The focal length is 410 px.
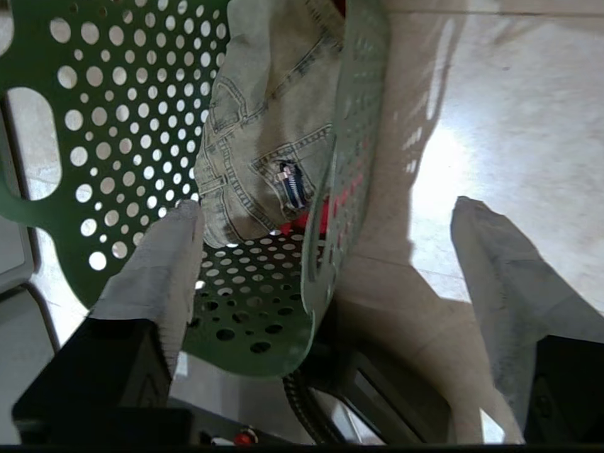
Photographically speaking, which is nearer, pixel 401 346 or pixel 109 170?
pixel 109 170

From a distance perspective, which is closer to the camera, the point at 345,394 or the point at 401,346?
the point at 345,394

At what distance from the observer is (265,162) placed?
457 millimetres

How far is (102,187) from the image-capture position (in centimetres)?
44.9

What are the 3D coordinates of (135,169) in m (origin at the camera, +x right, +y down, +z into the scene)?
(-0.200, -0.068, 0.482)

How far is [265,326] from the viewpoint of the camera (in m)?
0.434

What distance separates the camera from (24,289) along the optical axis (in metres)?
0.970

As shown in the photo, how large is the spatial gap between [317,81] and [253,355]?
0.938 ft

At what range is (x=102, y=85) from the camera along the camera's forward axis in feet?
1.369

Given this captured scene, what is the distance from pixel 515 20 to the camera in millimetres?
471

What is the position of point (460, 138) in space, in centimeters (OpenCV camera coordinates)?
(20.7, -11.5, 53.2)

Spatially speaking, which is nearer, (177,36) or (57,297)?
(177,36)

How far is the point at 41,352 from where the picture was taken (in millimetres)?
1022

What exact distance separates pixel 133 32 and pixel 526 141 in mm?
478

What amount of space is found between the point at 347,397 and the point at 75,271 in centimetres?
32.3

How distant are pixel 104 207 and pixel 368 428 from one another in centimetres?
37.4

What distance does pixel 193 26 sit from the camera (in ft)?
1.680
